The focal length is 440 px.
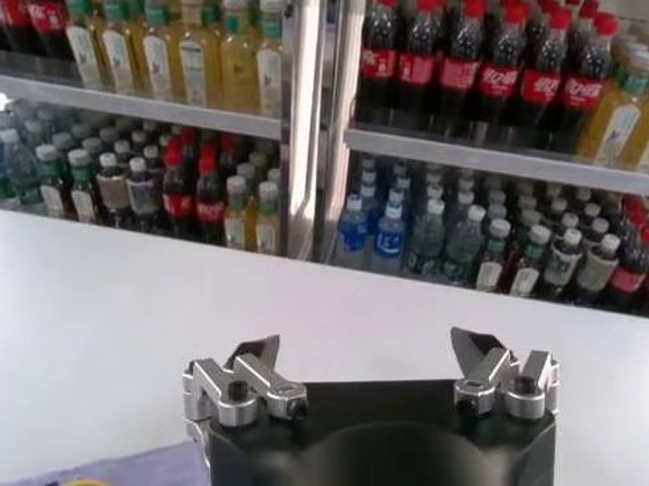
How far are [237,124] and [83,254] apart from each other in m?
0.545

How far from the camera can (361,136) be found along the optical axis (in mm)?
799

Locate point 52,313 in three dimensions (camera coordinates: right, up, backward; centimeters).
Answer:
(-17.6, -4.6, -29.5)

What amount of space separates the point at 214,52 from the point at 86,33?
0.237 meters

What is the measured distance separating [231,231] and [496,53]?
24.43 inches

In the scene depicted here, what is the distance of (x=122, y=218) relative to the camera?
3.402ft

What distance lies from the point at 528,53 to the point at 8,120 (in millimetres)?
1113

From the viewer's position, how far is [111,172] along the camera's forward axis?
0.980 m

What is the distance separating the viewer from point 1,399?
24.4cm

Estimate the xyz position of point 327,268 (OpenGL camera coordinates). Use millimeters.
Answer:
(3, -20, -348)

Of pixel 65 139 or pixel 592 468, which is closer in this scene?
pixel 592 468

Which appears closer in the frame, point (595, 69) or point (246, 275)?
point (246, 275)

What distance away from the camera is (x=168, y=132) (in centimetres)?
110.0

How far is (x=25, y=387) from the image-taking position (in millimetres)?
250

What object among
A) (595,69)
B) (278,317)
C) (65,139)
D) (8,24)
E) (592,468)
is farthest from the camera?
(65,139)

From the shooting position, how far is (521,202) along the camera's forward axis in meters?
0.934

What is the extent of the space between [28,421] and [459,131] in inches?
29.33

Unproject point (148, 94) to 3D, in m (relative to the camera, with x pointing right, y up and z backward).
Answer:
(-0.339, 0.288, -0.876)

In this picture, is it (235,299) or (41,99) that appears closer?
(235,299)

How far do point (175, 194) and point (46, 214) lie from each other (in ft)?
1.199

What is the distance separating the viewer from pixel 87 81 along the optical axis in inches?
34.88

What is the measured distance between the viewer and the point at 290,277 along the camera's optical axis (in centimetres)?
33.7

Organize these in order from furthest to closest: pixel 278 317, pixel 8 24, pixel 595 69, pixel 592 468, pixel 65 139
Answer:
pixel 65 139 → pixel 8 24 → pixel 595 69 → pixel 278 317 → pixel 592 468
